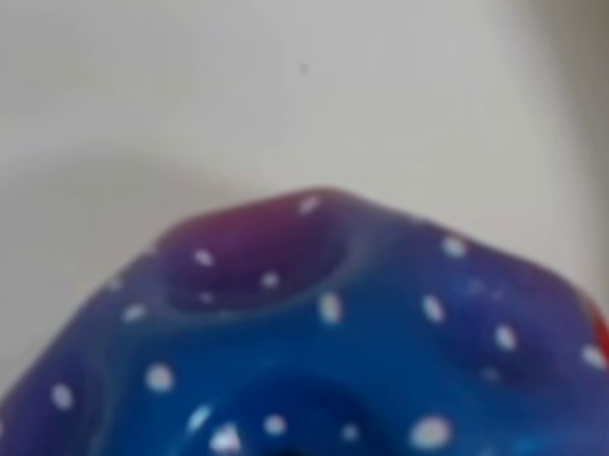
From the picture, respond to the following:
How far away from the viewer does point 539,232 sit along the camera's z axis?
0.129 m

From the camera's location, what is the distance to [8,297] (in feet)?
0.431

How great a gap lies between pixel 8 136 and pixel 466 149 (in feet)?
0.182

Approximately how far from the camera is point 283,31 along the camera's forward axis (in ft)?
0.440

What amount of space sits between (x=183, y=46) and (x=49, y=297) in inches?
1.36

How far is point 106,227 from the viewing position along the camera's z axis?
0.431ft

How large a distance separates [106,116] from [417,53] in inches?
1.52

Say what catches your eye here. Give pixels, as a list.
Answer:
- ball (330,455)

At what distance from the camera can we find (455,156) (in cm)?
13.1

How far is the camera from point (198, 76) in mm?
134

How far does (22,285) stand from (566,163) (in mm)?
66

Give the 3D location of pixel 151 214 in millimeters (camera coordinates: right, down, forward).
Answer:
(-18, -2, 132)

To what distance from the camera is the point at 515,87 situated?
13.1cm

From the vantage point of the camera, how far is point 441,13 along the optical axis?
133 millimetres

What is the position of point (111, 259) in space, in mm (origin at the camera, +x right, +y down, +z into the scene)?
(-23, 4, 131)
